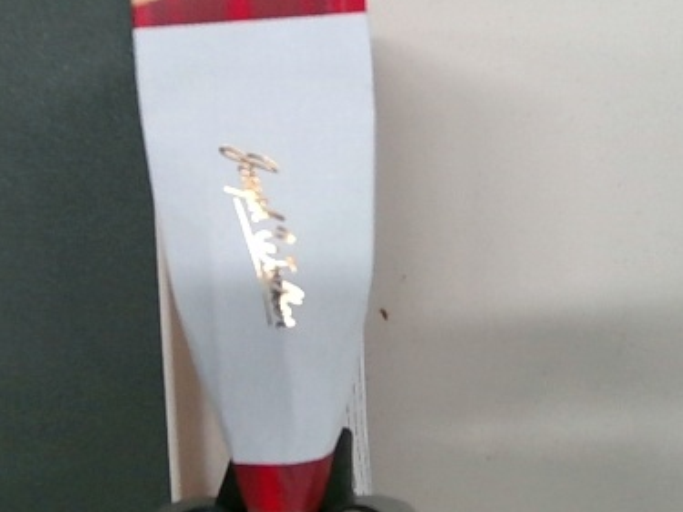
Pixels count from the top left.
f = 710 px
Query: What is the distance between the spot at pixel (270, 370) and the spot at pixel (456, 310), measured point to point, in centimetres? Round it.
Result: It's about 12 centimetres.
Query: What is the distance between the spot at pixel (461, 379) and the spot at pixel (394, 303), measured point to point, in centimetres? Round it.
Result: It's about 3 centimetres.
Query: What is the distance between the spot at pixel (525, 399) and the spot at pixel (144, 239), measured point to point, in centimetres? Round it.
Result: It's about 13 centimetres.
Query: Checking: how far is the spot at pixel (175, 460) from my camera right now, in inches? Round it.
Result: It's 8 inches away.
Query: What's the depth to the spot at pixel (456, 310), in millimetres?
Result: Its depth is about 228 millimetres.
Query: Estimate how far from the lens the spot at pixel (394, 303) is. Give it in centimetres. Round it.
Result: Estimated at 23 centimetres.
